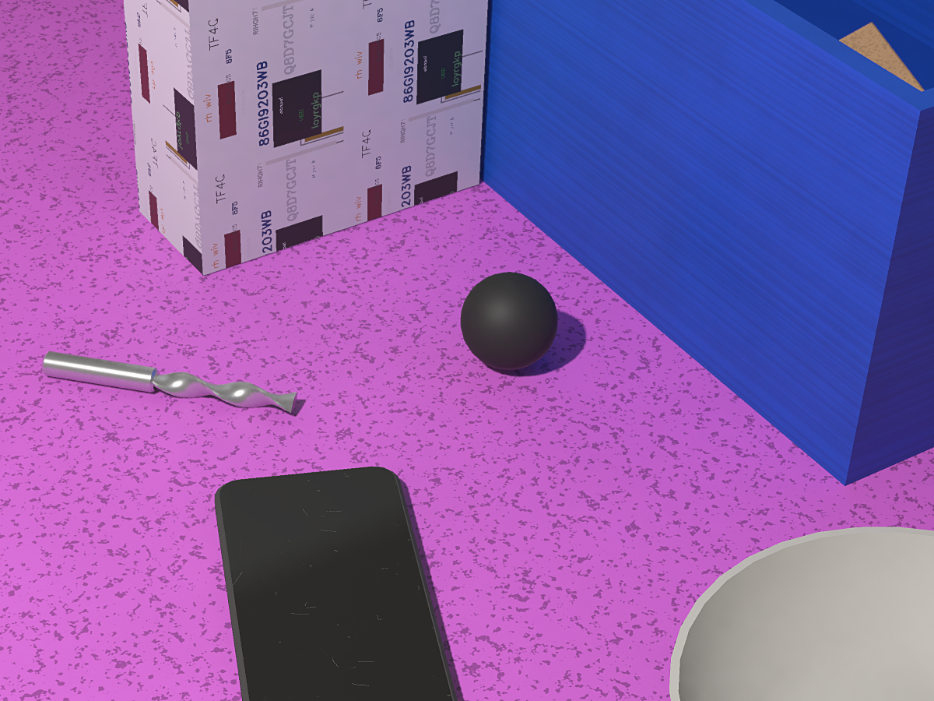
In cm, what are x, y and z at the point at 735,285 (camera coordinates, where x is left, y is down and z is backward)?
(-11.0, -2.7, -79.2)

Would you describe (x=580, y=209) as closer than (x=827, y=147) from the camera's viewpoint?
No

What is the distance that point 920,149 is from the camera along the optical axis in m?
0.681

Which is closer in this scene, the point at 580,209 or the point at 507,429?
the point at 507,429

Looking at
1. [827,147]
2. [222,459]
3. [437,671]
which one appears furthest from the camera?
[222,459]

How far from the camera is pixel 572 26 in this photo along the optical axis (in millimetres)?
837

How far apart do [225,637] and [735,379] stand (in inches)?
9.83

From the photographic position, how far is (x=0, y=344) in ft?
2.704

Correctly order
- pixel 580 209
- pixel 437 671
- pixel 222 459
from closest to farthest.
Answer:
pixel 437 671
pixel 222 459
pixel 580 209

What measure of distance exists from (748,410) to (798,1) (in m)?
0.382

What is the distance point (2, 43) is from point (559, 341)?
385 millimetres

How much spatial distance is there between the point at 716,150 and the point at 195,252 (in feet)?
0.795

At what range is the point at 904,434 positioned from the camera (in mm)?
774

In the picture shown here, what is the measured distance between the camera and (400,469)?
76.8 cm

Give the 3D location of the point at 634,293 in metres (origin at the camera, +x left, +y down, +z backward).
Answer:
(-0.074, -0.025, -0.859)

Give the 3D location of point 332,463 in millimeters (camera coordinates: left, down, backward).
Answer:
(53, 45, -770)

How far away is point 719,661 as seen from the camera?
660mm

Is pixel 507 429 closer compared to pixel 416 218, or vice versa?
pixel 507 429

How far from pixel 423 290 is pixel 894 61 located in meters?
0.236

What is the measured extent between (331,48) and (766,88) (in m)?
0.206

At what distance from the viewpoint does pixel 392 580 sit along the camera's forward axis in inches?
27.76

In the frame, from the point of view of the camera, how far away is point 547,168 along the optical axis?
890mm

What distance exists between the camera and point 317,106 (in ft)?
2.812
